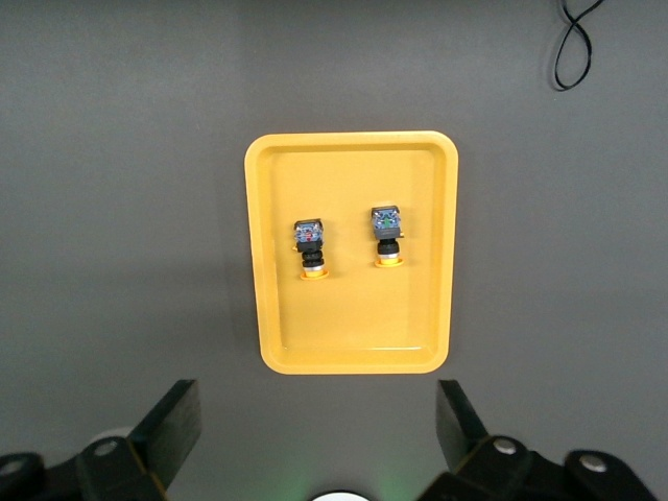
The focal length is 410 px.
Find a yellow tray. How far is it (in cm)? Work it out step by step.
Pixel: (367, 318)
Edge pixels: (351, 133), (351, 373)
Span in the image = 373 - 133 = 240 px
True span: about 33.2 cm
Distance from the camera = focal length * true span / span in the image = 410 * 33.2 / 240 = 56.7 cm
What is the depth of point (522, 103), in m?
0.500
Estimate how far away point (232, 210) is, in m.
0.550
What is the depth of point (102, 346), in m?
0.613
